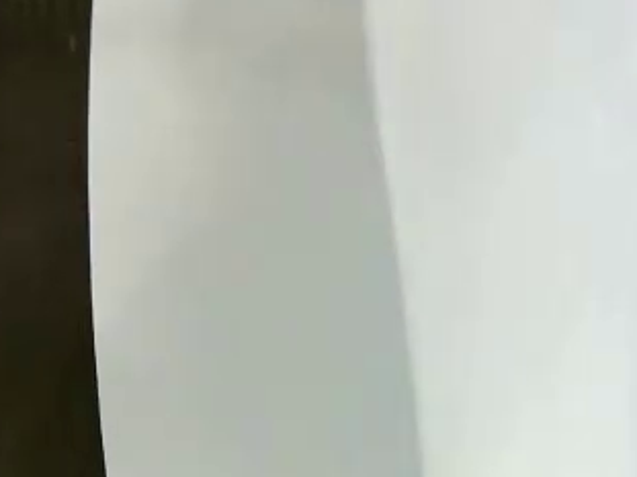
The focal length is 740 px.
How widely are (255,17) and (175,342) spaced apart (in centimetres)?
10.1

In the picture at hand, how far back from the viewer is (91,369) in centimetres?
21.5

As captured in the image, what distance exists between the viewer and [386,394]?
0.777ft

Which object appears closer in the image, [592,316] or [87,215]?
[87,215]

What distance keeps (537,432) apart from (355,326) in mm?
72

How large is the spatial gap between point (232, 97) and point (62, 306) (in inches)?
3.12

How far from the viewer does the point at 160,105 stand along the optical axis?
0.21 meters

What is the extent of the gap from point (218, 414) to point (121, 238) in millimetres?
62

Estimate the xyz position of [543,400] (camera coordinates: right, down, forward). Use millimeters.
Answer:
(75, 53, 234)

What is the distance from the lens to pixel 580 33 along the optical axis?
0.760 ft

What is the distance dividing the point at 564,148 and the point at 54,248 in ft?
0.53

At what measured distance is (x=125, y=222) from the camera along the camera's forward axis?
0.702ft

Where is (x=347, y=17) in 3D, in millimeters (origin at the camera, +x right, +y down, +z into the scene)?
(8, -69, 223)

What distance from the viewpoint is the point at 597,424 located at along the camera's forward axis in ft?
0.81

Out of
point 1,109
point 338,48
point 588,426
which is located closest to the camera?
point 1,109

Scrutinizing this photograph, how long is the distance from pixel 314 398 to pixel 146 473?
0.195ft

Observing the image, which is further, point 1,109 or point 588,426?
point 588,426

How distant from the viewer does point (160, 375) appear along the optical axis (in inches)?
8.67

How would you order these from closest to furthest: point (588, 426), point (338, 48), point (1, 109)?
point (1, 109), point (338, 48), point (588, 426)

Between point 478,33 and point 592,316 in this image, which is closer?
point 478,33

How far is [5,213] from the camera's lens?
20.6 centimetres

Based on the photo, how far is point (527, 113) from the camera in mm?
221

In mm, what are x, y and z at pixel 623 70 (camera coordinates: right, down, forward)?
(104, -62, 239)
